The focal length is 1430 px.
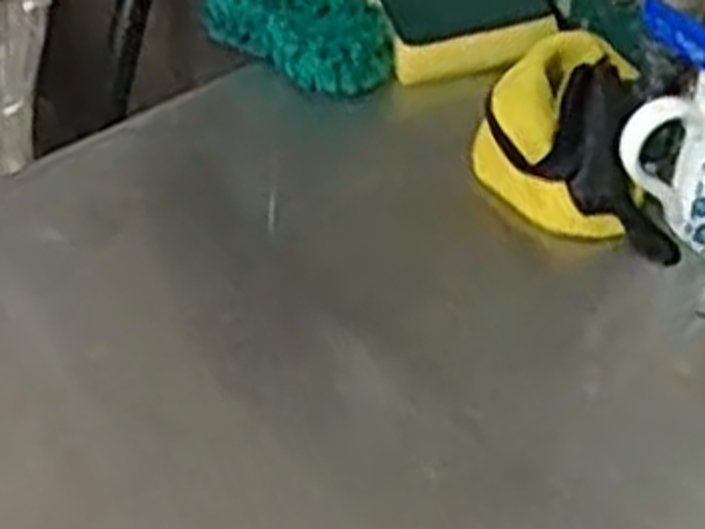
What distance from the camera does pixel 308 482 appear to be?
0.655 m

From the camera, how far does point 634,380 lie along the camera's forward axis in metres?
0.787

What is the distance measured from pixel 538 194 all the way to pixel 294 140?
14.9 centimetres

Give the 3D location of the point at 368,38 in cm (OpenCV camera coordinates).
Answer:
(0.9, -13.2, 83.2)

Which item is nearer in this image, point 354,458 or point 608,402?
point 354,458

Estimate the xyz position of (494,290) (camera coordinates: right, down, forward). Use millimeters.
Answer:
(76, 14, 774)

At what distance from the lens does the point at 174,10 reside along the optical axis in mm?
1017

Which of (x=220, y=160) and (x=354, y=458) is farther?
(x=220, y=160)

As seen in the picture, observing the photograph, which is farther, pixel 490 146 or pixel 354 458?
pixel 490 146

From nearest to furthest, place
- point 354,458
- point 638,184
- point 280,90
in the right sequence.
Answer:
1. point 354,458
2. point 638,184
3. point 280,90

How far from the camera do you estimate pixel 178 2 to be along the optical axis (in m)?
1.009

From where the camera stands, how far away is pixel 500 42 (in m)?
0.836

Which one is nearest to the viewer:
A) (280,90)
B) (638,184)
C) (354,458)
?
(354,458)

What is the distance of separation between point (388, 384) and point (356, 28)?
0.248m

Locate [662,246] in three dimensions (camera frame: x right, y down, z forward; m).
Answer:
(0.156, -0.009, 0.724)

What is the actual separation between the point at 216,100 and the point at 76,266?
13.7cm

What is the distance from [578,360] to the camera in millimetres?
787

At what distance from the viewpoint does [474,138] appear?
0.780 m

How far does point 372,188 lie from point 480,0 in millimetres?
140

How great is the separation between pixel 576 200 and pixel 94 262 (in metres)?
0.258

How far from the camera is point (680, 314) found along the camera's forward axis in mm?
778

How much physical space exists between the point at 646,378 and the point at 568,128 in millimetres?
146

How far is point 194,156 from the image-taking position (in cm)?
80.2
